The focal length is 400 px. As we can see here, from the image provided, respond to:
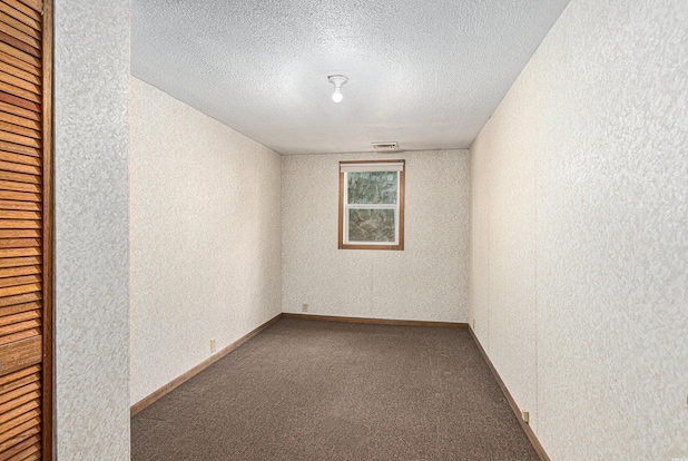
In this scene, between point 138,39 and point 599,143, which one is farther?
point 138,39

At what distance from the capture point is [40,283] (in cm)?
144

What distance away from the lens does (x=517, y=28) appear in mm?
2110

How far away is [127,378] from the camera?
1818mm

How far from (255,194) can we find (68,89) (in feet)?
11.6

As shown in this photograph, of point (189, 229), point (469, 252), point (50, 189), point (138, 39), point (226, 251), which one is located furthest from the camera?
point (469, 252)

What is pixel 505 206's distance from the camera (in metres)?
3.22

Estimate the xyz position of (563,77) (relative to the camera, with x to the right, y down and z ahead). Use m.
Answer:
(1.08, -0.75, 1.95)

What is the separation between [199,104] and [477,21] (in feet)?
8.04

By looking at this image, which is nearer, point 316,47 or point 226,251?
point 316,47

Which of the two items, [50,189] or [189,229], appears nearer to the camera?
[50,189]

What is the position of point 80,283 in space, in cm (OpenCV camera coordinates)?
(-106, 21, 159)

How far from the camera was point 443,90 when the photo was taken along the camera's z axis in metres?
3.09

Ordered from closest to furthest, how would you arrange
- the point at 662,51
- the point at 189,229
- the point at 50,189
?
the point at 662,51, the point at 50,189, the point at 189,229

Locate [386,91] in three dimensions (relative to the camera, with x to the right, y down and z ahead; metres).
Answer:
(0.34, -1.09, 3.12)

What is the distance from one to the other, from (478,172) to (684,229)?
3.73 metres

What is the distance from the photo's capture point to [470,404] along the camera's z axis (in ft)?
10.2

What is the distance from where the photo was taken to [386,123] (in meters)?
4.11

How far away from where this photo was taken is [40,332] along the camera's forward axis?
1.43 m

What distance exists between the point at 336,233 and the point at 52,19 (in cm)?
458

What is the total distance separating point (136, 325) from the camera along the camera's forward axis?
2926mm

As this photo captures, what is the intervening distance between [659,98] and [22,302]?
2181mm

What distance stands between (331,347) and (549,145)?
10.8ft
